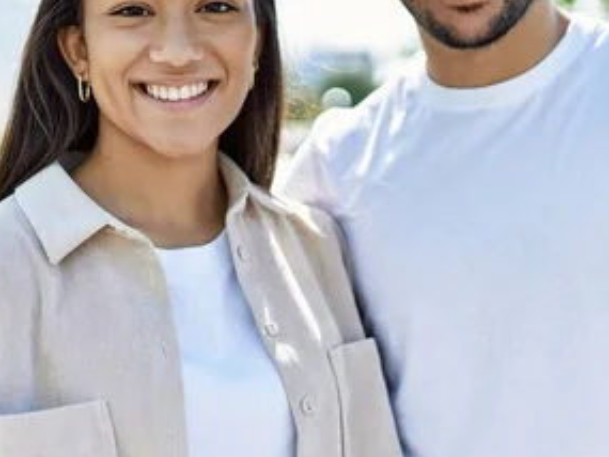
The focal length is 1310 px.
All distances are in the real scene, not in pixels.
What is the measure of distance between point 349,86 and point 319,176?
157 ft

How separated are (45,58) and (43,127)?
5.6 inches

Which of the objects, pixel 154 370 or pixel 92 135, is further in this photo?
pixel 92 135

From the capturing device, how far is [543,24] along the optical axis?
2.59m

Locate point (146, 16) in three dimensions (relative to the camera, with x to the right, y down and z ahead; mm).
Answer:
(-307, -414, 2552)

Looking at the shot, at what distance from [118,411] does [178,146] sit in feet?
1.82

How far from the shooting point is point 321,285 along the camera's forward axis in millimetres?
2718

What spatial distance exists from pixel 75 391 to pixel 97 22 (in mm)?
735

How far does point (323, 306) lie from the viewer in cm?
264

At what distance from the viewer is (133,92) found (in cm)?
257

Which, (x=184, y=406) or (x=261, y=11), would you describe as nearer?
(x=184, y=406)

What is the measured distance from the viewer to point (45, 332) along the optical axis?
7.64 feet

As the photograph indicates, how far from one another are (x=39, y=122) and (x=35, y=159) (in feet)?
0.25

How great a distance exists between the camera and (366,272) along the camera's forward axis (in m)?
2.68

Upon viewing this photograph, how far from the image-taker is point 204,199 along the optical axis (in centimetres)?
278

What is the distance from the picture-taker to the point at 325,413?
8.22 ft

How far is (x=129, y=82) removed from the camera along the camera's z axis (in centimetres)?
257

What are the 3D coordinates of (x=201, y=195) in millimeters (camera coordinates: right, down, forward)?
(-216, -70, 2774)

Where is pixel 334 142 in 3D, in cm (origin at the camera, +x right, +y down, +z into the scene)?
(7, -19, 289)

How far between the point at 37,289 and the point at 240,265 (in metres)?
0.43
